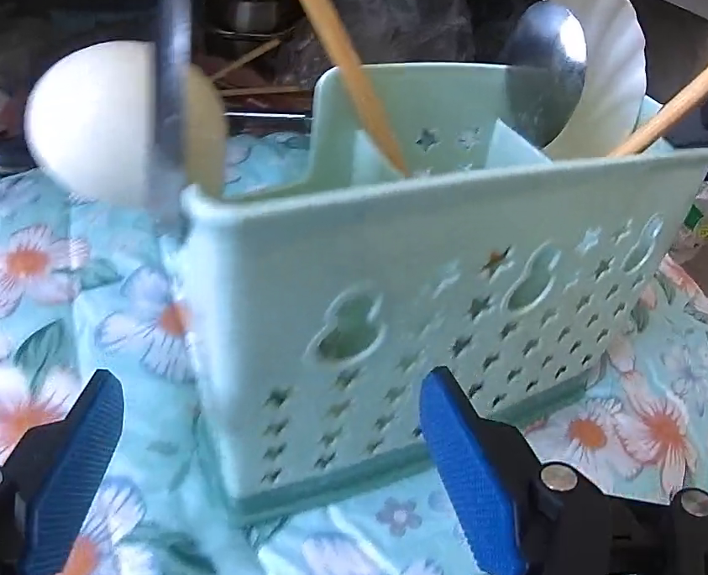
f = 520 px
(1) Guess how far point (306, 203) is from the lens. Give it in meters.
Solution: 0.090 meters
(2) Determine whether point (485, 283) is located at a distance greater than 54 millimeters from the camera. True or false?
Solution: True
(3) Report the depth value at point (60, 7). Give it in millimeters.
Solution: 496 millimeters
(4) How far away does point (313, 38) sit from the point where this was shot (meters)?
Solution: 0.465 meters
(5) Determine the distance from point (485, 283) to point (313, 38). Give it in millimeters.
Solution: 417 millimeters
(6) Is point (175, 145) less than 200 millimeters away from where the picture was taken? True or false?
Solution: True
